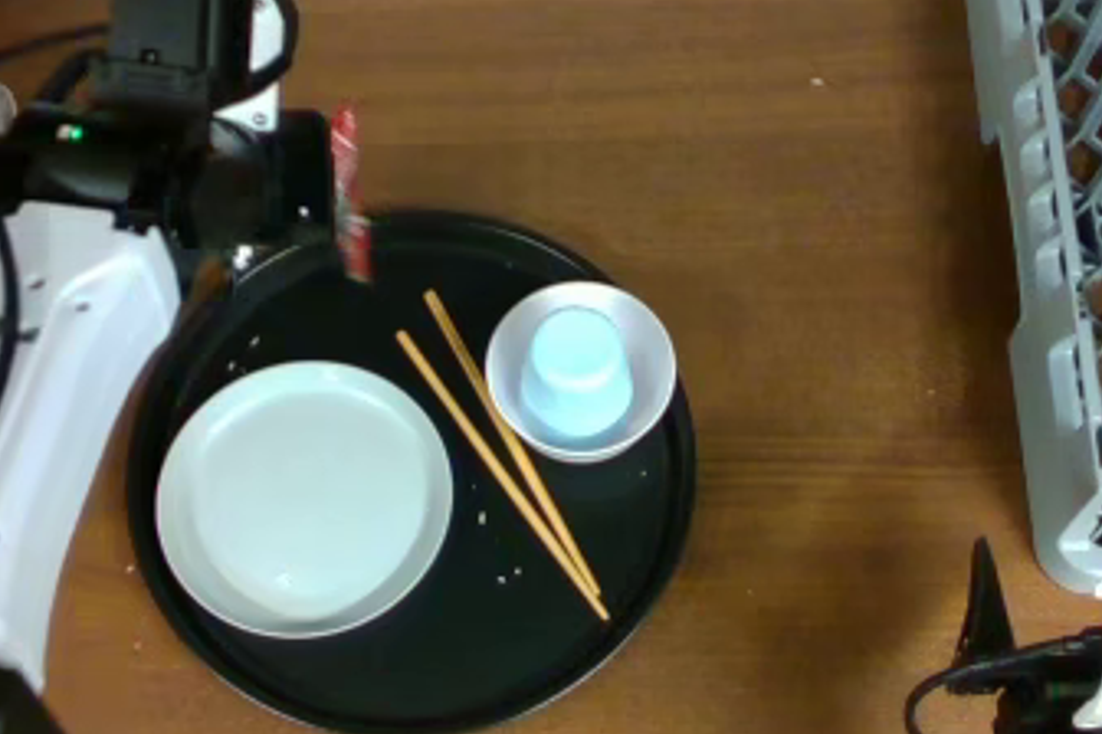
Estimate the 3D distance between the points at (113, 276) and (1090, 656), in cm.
47.5
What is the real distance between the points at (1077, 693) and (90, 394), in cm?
46.5
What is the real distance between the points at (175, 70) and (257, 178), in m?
0.090
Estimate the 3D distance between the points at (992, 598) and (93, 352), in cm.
44.7
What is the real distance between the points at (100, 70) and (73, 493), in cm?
19.5
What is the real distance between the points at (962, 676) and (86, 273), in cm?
45.2
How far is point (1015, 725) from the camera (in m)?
0.726
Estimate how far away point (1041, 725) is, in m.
0.728
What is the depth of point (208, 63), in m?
0.630
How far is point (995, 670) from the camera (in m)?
0.715
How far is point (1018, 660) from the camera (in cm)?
70.8
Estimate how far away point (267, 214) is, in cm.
73.9
